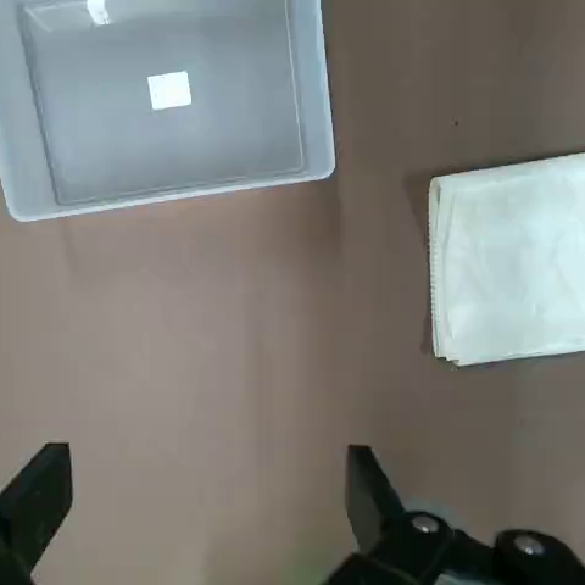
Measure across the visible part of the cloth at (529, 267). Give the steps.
Real span ≈ 23.6 cm
Opposite edges: (524, 165), (535, 355)
Span in pixels = √((535 - 524)² + (355 - 165)²) = 190 px
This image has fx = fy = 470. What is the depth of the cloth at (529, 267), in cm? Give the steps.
Depth = focal length · real span / span in pixels = 470 · 23.6 / 190 = 58.4 cm
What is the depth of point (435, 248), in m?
0.570
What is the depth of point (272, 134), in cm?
54.5
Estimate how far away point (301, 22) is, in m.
0.482
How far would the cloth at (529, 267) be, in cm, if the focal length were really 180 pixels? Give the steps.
Depth = focal length · real span / span in pixels = 180 · 23.6 / 190 = 22.4 cm
